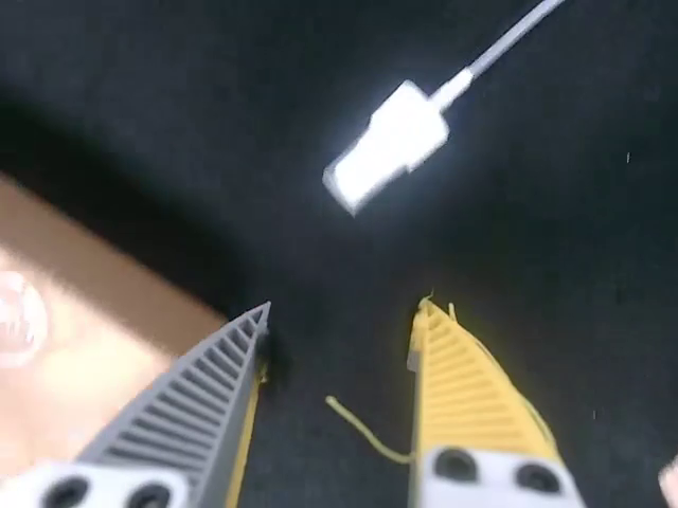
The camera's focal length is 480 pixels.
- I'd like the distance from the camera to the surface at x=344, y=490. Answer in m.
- 0.205 metres
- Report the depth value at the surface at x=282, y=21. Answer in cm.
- 17.6 centimetres
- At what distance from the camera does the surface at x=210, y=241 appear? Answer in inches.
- 7.6 inches
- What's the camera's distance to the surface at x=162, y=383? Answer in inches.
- 3.7 inches
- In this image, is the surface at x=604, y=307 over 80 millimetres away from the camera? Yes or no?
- Yes
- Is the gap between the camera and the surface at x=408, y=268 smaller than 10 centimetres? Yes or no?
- No
